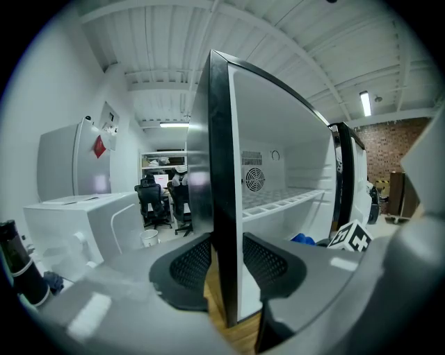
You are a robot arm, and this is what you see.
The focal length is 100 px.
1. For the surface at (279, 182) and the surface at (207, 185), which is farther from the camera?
The surface at (279, 182)
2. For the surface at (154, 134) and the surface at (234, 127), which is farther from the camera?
The surface at (154, 134)
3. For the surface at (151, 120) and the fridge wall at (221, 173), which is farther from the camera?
The surface at (151, 120)
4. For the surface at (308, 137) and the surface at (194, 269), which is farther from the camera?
The surface at (308, 137)
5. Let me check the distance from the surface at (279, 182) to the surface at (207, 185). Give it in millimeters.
About 393 mm
